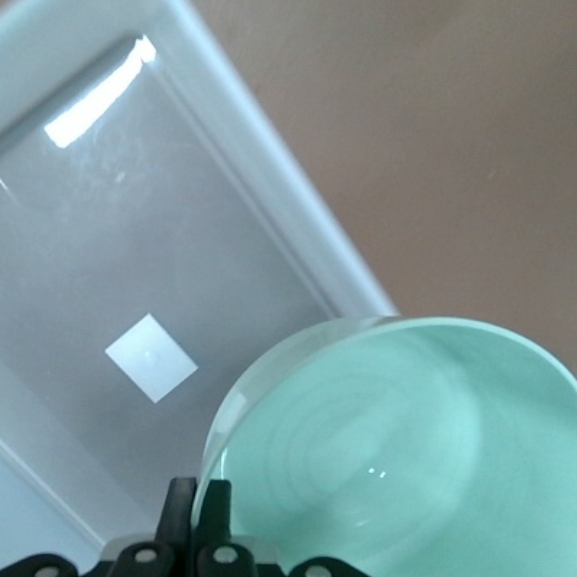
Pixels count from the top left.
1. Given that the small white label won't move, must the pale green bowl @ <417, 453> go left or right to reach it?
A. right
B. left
B
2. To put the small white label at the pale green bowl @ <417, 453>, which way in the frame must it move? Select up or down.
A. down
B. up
A
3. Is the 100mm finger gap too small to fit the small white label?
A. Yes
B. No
B
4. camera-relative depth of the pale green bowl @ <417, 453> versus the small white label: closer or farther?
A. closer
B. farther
A
